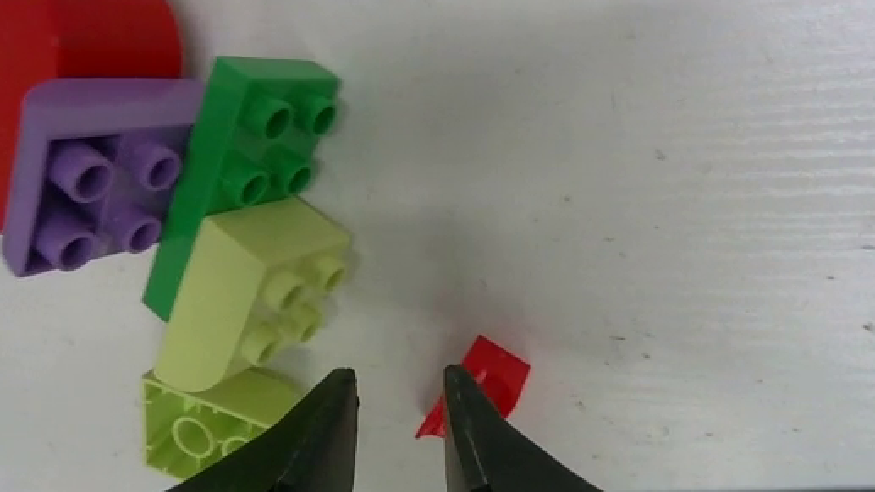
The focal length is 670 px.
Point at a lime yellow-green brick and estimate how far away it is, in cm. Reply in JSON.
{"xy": [268, 262], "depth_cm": 14.0}
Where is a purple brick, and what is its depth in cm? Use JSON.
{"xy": [102, 144], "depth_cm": 12.7}
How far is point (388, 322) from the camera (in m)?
0.176
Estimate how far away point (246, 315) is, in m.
0.144
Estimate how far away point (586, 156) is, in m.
0.144
